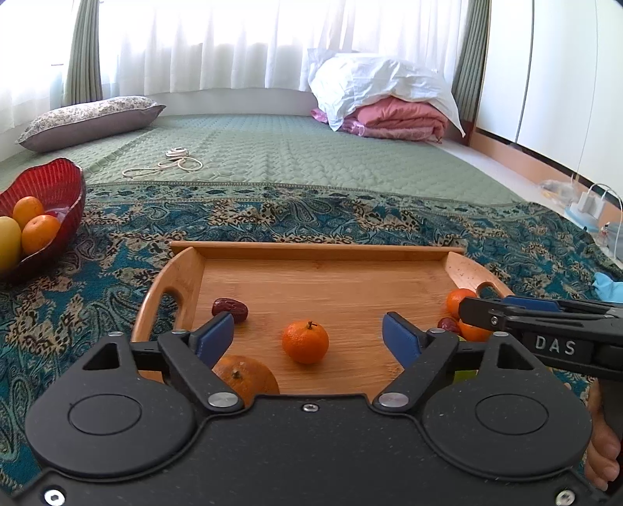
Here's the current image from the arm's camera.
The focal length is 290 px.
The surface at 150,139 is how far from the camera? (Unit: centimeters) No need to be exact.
roughly 87 cm
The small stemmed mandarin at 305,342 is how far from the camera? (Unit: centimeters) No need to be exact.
roughly 21 cm
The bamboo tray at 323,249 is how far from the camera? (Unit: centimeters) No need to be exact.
roughly 34 cm
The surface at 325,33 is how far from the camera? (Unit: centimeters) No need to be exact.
roughly 124 cm
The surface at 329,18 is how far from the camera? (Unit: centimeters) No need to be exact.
roughly 119 cm
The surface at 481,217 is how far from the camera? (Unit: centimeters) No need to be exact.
roughly 54 cm
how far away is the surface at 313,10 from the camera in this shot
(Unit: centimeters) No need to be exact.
roughly 116 cm
